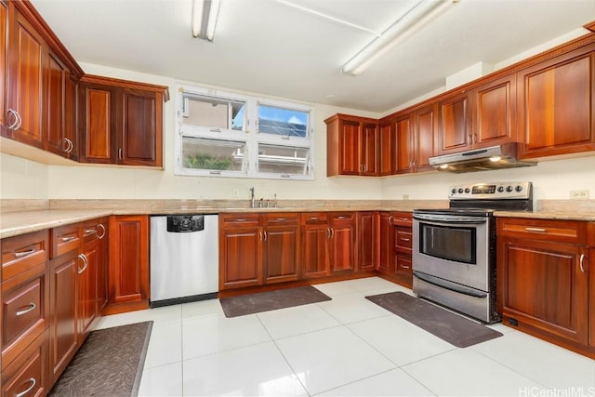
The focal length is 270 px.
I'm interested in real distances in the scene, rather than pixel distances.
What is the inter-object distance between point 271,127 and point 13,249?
3.24 metres

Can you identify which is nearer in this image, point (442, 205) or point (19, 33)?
point (19, 33)

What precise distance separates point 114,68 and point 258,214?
7.80 feet

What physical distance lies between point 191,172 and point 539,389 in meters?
3.66

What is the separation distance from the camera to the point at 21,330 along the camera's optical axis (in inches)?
48.4

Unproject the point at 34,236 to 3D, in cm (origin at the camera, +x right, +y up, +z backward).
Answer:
(-130, -19, -135)

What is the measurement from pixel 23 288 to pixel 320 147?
368 cm

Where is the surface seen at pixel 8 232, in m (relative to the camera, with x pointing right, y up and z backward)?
(-1.17, -0.14, -1.11)

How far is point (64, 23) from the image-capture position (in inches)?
94.8

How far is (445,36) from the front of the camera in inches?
100

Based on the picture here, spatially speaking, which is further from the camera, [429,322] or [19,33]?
[429,322]

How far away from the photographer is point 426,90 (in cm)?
384

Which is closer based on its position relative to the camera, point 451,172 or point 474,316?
point 474,316

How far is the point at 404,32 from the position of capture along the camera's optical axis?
225 cm

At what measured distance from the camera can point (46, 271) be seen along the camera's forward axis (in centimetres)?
144

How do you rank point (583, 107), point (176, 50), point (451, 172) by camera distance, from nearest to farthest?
point (583, 107) < point (176, 50) < point (451, 172)

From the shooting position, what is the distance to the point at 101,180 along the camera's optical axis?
3111 millimetres

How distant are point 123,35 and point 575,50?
12.7 feet

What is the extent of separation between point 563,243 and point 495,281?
622 millimetres

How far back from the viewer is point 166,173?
11.2 ft

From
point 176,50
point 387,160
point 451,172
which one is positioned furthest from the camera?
point 387,160

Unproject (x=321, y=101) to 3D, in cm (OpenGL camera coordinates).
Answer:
(37, 150, -425)

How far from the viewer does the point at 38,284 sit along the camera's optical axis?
1.37 metres
